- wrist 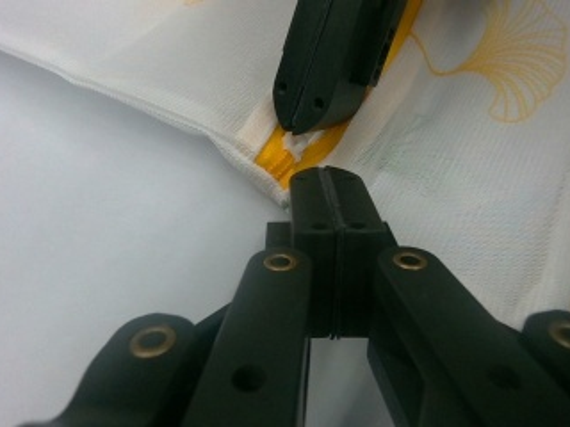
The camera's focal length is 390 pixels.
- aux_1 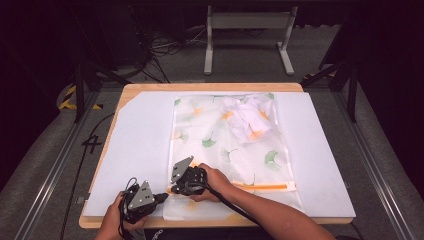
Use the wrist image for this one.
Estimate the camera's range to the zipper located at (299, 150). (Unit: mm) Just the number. 118
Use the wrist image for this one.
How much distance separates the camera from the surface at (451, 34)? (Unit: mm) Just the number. 141
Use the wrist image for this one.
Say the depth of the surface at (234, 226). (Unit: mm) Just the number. 118
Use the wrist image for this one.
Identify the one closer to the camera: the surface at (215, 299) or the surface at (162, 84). surface at (215, 299)
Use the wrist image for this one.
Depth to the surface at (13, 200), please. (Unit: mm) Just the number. 134
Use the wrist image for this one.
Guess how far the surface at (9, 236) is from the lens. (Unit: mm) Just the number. 127
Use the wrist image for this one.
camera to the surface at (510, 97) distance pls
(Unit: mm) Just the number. 127
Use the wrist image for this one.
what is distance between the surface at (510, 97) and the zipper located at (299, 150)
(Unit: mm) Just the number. 75
